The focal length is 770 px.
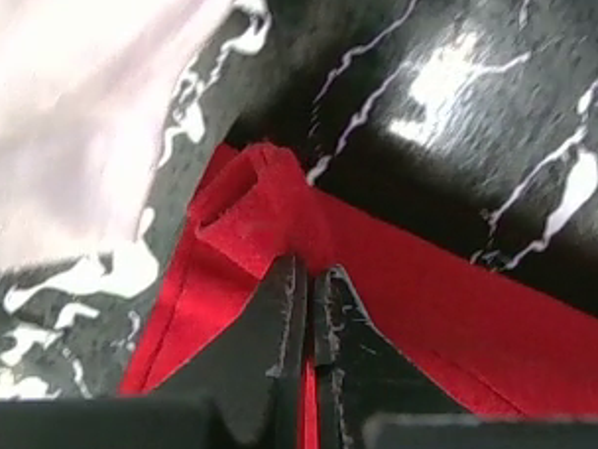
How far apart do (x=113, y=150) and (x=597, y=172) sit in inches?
5.50

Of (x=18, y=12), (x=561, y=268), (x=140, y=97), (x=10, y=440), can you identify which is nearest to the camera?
(x=10, y=440)

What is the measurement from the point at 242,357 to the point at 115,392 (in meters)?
0.162

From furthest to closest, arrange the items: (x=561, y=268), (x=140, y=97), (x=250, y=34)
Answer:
1. (x=561, y=268)
2. (x=250, y=34)
3. (x=140, y=97)

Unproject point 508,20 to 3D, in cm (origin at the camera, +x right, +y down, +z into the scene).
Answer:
(5.3, -5.1, 18.9)

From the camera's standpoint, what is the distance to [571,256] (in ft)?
0.711

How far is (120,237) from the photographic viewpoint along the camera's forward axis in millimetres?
131

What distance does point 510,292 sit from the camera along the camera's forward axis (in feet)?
0.697

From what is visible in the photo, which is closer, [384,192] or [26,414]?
[26,414]

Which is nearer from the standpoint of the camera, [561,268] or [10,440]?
[10,440]

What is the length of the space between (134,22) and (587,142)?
0.142 meters

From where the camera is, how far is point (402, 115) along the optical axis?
0.661 ft

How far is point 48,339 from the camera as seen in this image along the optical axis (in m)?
0.240

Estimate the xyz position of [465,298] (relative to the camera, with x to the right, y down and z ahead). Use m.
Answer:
(0.045, 0.020, 0.208)

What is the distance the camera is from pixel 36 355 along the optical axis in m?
0.243

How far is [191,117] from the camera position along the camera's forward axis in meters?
0.205

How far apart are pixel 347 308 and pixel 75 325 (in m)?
0.144

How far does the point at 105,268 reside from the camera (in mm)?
227

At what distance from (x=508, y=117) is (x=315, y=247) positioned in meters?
0.080

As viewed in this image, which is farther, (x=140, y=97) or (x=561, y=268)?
(x=561, y=268)

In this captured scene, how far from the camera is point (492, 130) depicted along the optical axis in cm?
20.2

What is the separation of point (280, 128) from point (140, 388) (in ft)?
0.419

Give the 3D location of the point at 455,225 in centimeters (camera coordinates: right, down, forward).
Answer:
(4.4, 0.0, 21.5)
